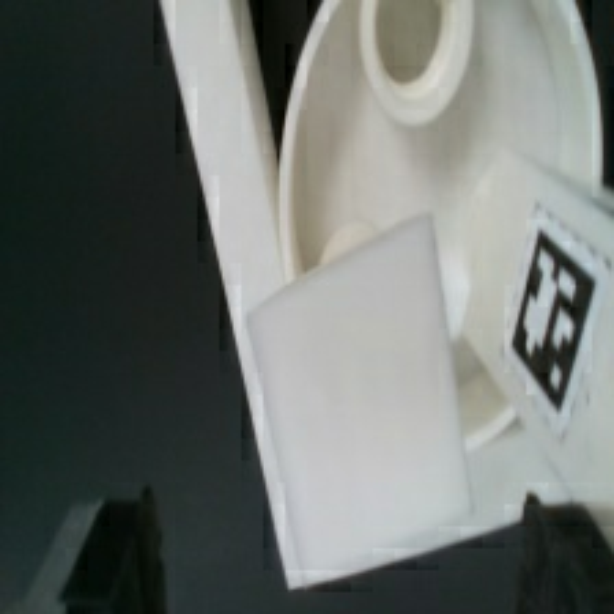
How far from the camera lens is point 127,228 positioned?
178mm

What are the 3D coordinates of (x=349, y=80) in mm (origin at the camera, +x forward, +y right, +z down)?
(155, 14, -45)

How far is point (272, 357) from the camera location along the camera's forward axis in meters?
0.081

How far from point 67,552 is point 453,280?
0.137m

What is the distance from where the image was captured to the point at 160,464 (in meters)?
0.199

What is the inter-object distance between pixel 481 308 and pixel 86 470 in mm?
176

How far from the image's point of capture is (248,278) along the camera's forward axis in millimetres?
148

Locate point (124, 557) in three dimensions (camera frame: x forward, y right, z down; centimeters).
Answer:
(7.0, -3.0, 2.3)

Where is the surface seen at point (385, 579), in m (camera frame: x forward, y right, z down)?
(0.205, 0.035, 0.074)

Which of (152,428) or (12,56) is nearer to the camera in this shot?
(12,56)

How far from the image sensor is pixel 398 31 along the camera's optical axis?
0.154 m

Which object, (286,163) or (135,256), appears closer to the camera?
(286,163)

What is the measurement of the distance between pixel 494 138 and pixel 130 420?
16.6cm

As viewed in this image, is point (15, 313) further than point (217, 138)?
Yes

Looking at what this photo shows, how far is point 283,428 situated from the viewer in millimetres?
84

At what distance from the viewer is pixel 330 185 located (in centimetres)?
16.2

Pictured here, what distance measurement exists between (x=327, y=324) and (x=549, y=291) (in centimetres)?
6.7

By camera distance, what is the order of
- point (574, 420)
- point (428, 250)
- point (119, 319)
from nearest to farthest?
point (428, 250), point (574, 420), point (119, 319)

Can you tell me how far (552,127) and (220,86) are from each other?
0.376ft

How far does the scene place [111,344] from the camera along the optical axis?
0.619 feet

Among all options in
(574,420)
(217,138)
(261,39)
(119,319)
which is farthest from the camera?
(119,319)

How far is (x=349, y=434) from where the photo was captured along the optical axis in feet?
0.274
